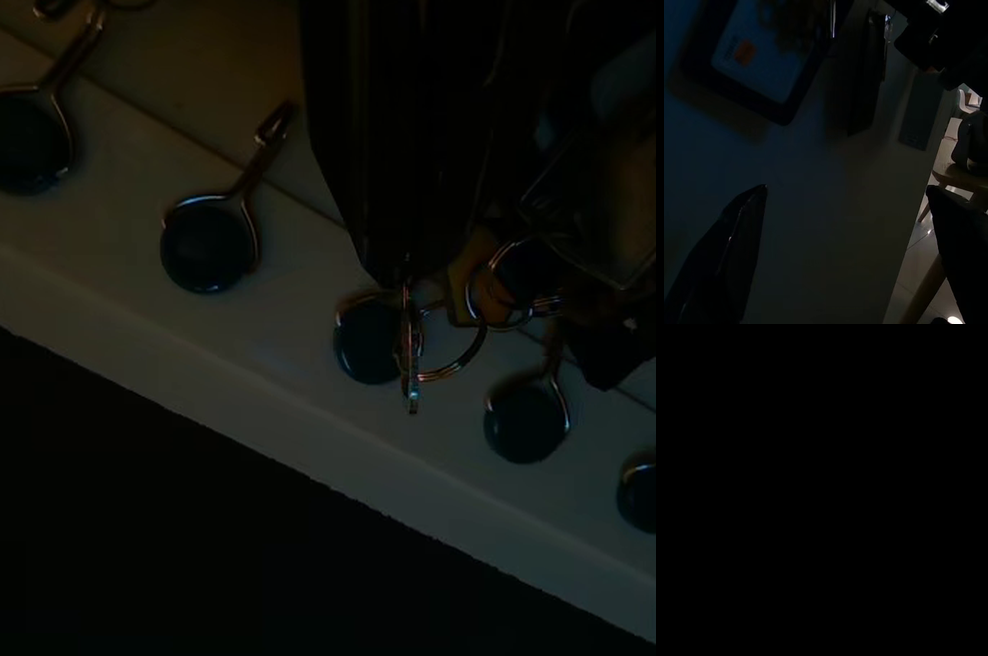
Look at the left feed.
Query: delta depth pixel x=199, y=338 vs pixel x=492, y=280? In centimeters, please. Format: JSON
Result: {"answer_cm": 2.4}
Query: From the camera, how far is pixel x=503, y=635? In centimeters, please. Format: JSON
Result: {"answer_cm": 16.3}
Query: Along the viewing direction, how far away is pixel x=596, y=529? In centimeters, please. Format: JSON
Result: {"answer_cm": 15.9}
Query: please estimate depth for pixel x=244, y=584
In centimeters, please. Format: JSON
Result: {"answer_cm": 15.5}
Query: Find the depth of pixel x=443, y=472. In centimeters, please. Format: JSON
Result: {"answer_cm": 15.3}
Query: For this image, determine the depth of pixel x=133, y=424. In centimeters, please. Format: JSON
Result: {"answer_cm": 14.7}
